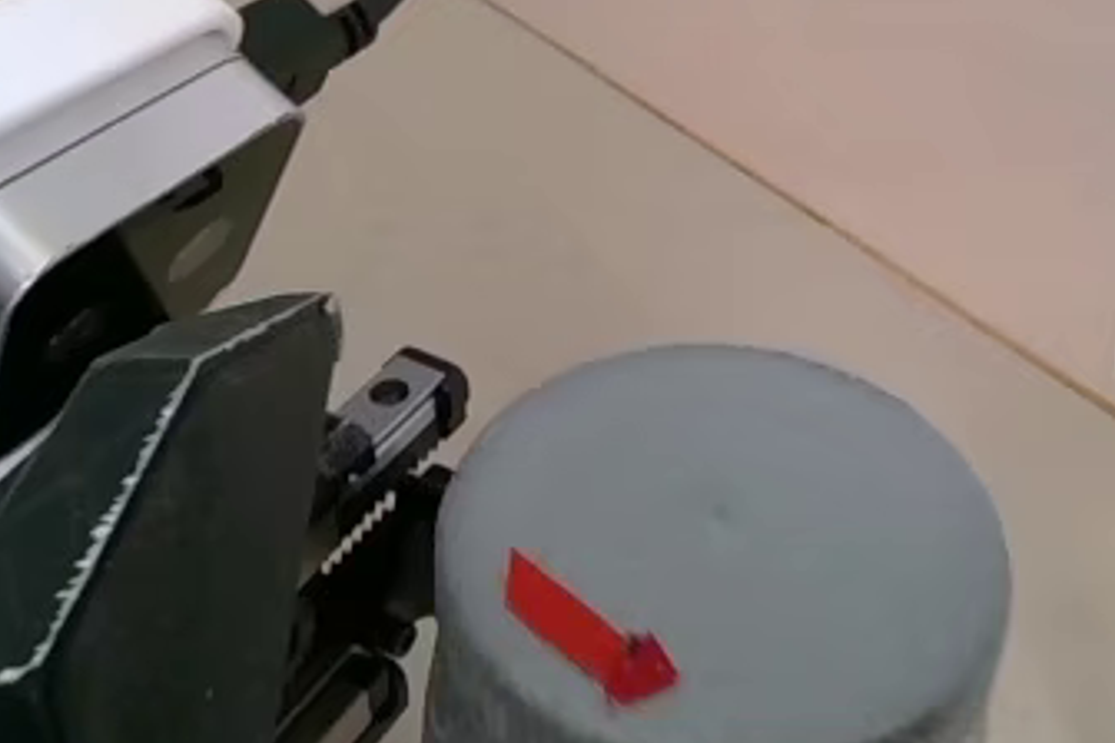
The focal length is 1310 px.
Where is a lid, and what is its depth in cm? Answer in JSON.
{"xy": [721, 582], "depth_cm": 9.4}
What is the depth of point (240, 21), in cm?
14.4
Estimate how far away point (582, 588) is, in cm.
9.1
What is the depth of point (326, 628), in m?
0.161
